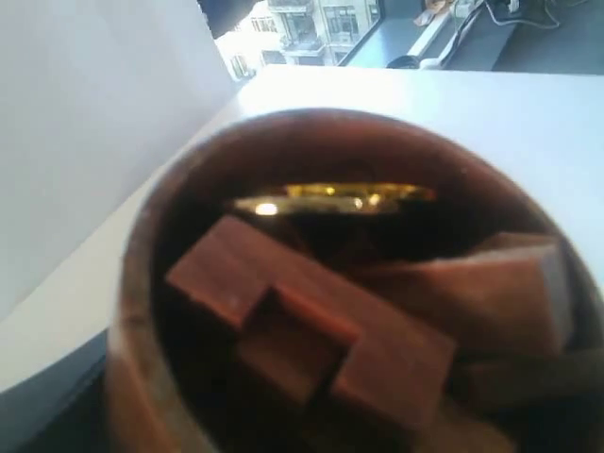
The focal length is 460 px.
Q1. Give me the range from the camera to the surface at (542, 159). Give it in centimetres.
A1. 40.7 centimetres.

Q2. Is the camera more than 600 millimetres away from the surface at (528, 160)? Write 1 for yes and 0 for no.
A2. 0

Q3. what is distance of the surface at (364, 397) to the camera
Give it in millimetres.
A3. 61 millimetres.

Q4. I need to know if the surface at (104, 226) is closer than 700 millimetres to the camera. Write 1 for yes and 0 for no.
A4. 1

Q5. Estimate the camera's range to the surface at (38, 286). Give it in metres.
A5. 0.487 metres.

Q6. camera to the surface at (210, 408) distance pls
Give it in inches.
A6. 2.8 inches.

